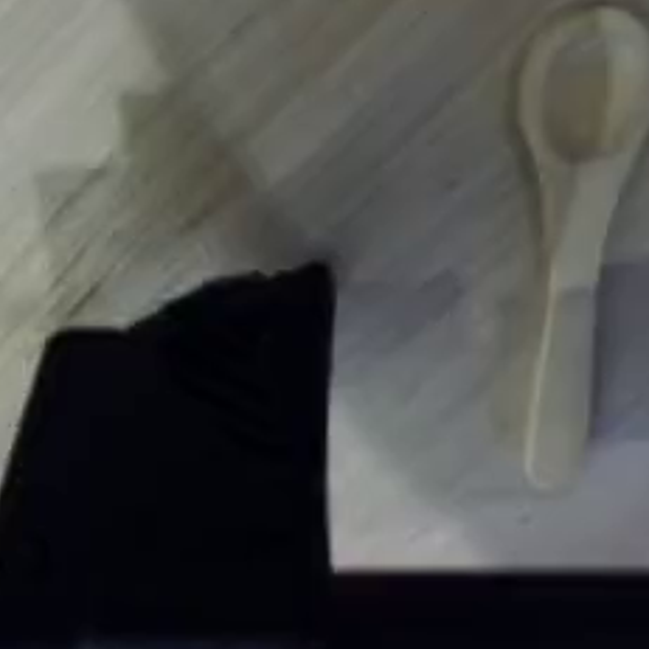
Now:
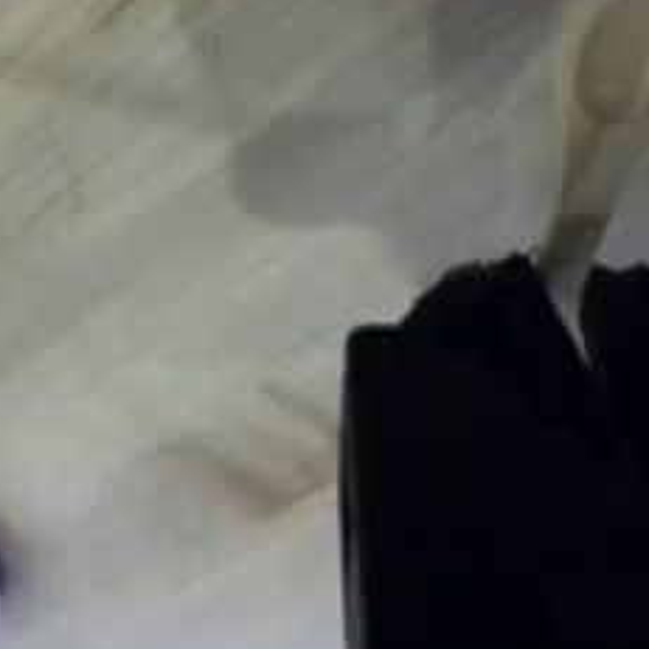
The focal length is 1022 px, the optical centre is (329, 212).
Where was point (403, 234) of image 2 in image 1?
[398, 491]
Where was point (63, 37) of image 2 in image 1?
[32, 336]
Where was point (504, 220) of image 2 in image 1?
[501, 467]
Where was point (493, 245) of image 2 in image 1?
[493, 493]
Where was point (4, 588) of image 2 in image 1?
out of view
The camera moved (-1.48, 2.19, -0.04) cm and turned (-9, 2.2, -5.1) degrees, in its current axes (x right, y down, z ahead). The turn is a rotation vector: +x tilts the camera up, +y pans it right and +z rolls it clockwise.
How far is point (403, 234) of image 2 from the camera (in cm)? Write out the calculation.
Match in image 1: (398, 491)
Lens distortion: small
Corrected for the turn = (398, 491) rotated by (9, -2.2, 5.1) degrees = (340, 327)
Shift in y = 327 − 234 = 93 px
Pixels from centre = 327 − 212 = 115 px
Depth = (focal length × move down − pixels from centre × move ahead) / shift = (1022 × 2.19 − 115 × (-0.04)) / 93 = (2238.18 − (-4.6)) / 93 = 2242.78 / 93 = 24.1 cm
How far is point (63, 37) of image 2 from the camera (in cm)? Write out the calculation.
Match in image 1: (32, 336)
Lens distortion: small
Corrected for the turn = (32, 336) rotated by (9, -2.2, 5.1) degrees = (-12, 147)
Shift in y = 147 − 37 = 110 px
Pixels from centre = 147 − 212 = -65 px
Depth = (focal length × move down − pixels from centre × move ahead) / shift = (1022 × 2.19 − (-65) × (-0.04)) / 110 = (2238.18 − 2.6) / 110 = 2235.58 / 110 = 20.3 cm
